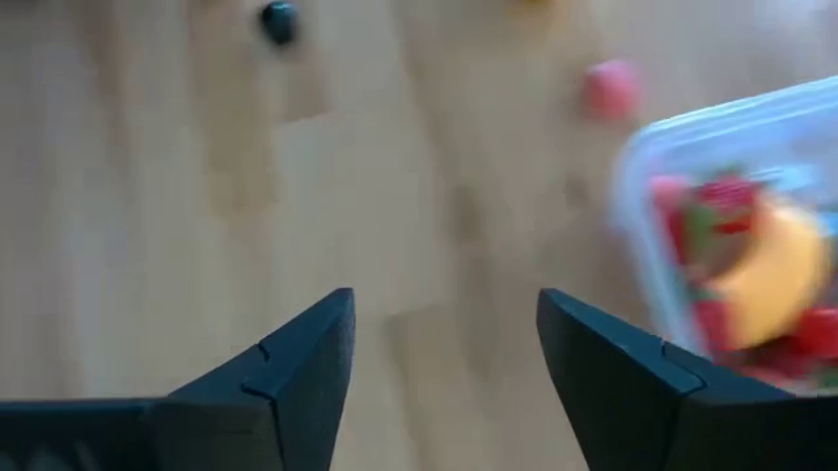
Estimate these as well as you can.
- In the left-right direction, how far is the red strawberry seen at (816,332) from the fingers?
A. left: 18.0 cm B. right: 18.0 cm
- B
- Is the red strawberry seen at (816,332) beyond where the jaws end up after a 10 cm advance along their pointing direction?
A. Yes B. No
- B
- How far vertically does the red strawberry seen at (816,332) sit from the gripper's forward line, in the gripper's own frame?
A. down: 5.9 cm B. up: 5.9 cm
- A
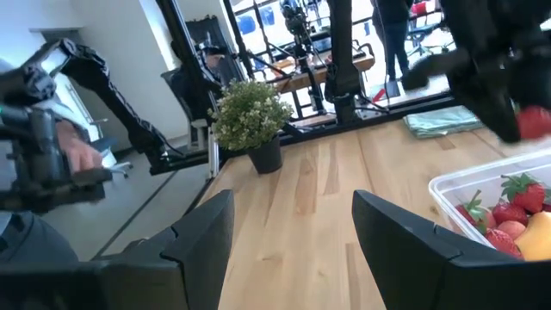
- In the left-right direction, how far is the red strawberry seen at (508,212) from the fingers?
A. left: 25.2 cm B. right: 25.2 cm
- B
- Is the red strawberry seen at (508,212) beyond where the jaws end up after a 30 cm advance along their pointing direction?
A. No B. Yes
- A
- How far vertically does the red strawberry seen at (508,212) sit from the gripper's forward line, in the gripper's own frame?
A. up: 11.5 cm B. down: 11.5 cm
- B
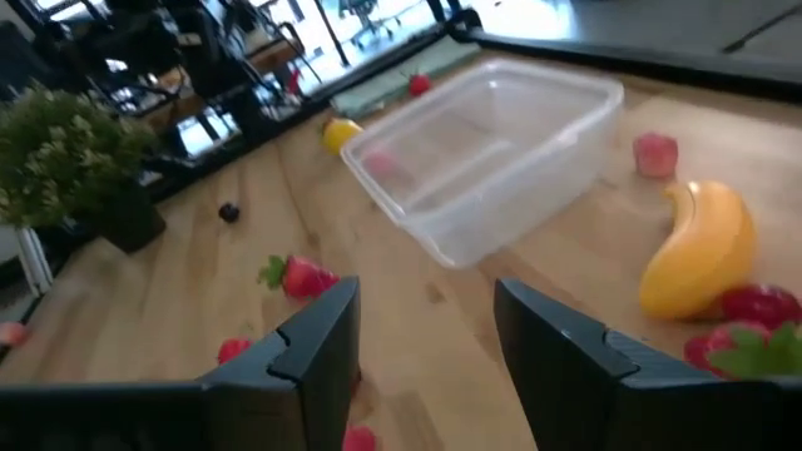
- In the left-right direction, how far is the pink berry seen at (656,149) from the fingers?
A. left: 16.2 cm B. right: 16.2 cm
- B
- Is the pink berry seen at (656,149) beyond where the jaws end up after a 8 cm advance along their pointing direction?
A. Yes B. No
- A
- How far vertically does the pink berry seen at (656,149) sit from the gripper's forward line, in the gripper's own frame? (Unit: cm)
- Up: 0.8 cm
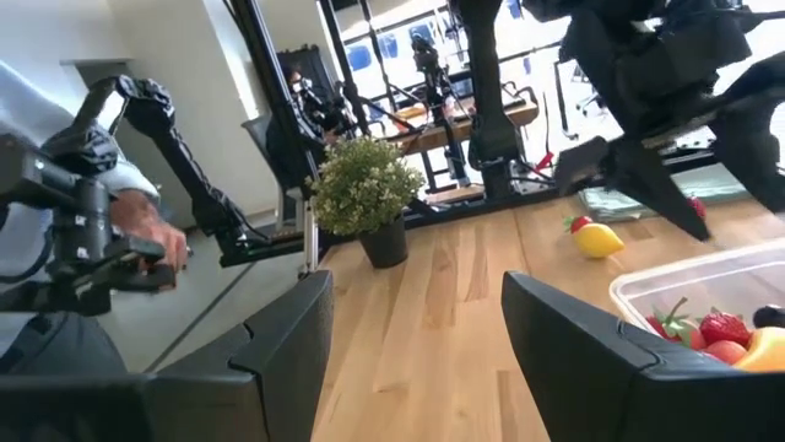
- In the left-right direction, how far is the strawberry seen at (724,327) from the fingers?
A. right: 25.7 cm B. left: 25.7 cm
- A
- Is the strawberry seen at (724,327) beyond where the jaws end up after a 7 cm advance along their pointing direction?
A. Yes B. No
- A
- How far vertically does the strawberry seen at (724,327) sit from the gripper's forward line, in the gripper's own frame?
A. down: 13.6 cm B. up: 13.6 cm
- A
